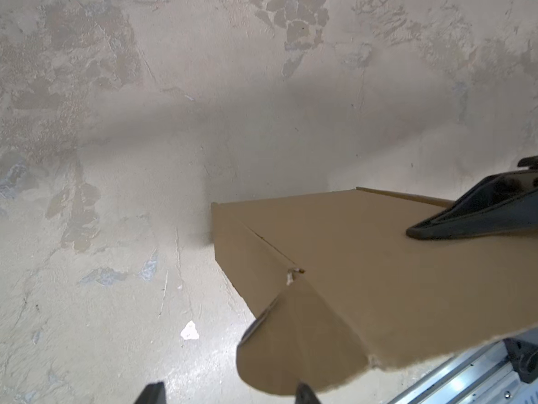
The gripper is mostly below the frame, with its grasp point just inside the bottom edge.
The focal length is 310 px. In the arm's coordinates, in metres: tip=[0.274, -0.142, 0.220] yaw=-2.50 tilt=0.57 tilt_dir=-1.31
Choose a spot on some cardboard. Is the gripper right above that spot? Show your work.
Cardboard: pixel (358, 297)
Spot straight below the gripper: (172, 296)
Offset right in the image: about 0.054 m
Offset up in the image: about 0.027 m
Image right, in the arm's axes = (cos(yaw), sin(yaw)) = (cos(-2.50), sin(-2.50)) = (-0.801, -0.598)
Image up, in the arm's axes = (-sin(yaw), cos(yaw)) = (0.598, -0.801)
Move = offset right * image right + offset up * image up = 0.054 * (-0.801, -0.598) + 0.027 * (0.598, -0.801) = (-0.027, -0.054) m
New position = tip + move = (0.274, -0.142) + (-0.027, -0.054) = (0.247, -0.196) m
Distance to move = sqrt((-0.027)^2 + (-0.054)^2) = 0.060 m
Lined up (within 0.02 m)? 0.060 >= 0.02, so no
